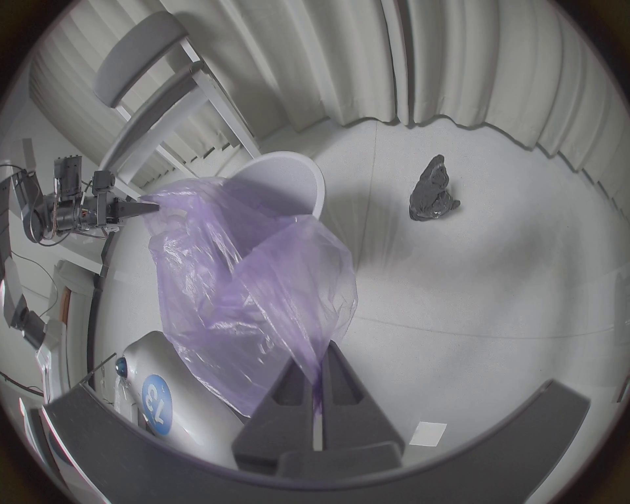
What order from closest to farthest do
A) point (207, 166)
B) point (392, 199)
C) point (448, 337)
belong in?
1. point (448, 337)
2. point (392, 199)
3. point (207, 166)

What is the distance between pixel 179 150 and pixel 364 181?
51.21 inches

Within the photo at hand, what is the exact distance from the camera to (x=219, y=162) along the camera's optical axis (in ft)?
2.686

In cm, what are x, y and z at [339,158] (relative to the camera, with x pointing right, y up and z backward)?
(8.3, 31.9, -53.0)

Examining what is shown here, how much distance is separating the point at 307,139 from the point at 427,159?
46.6 cm

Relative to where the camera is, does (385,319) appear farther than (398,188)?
No

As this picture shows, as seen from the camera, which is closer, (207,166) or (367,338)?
(367,338)

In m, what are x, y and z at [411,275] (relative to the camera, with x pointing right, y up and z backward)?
(0.212, -0.049, -0.339)

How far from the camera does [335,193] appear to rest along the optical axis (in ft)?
1.576

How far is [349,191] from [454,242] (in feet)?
0.999

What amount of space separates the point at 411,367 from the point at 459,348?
4.23 inches

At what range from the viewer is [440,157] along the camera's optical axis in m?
0.237

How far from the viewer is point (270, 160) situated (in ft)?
0.848

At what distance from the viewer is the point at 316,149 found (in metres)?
0.585

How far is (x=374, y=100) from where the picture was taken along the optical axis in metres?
0.461

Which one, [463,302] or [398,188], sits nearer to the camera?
[463,302]

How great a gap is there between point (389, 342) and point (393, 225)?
266mm

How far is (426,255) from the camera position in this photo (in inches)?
13.41

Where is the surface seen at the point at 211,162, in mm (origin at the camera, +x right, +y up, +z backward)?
(-622, 548, -860)

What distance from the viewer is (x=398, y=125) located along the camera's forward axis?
509 mm

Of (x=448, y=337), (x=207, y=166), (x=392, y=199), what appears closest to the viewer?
(x=448, y=337)

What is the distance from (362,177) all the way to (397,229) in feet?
0.638

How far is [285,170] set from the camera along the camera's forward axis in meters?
0.263
